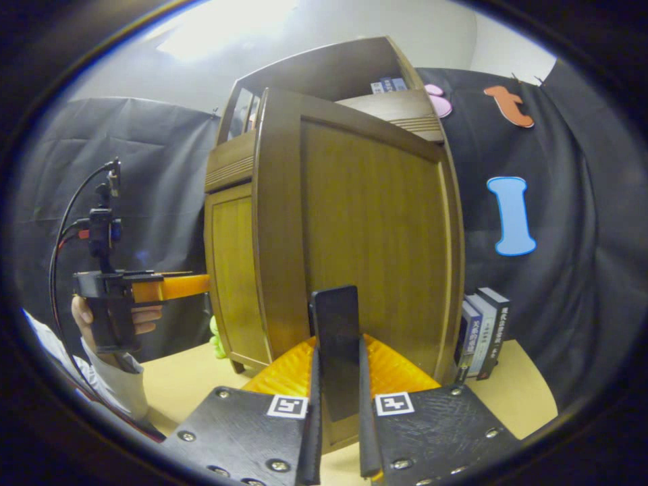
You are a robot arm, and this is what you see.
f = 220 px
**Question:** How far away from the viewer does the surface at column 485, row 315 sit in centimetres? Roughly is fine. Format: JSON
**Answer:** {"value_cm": 35}

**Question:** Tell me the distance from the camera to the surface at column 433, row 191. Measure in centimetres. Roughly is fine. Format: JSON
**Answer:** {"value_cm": 25}

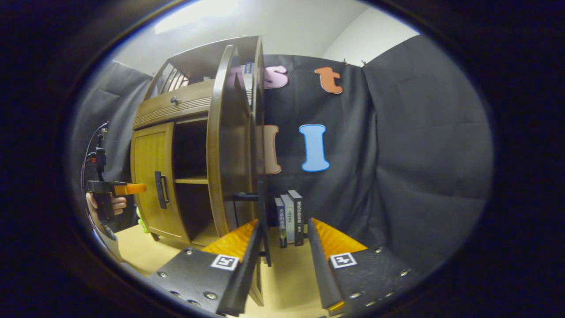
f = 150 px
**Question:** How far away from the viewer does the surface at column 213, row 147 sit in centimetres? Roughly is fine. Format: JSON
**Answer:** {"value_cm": 10}

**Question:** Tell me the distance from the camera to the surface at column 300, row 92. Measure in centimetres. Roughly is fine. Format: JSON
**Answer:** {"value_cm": 75}

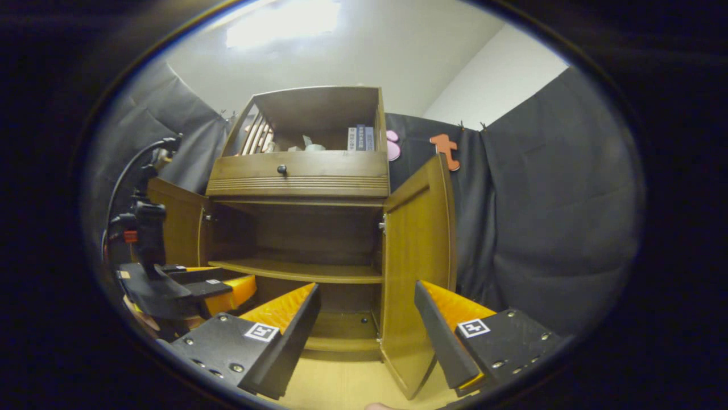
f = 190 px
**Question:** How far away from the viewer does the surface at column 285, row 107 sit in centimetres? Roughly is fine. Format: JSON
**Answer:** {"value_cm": 65}

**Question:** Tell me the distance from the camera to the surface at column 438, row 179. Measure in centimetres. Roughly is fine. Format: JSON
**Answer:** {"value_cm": 20}

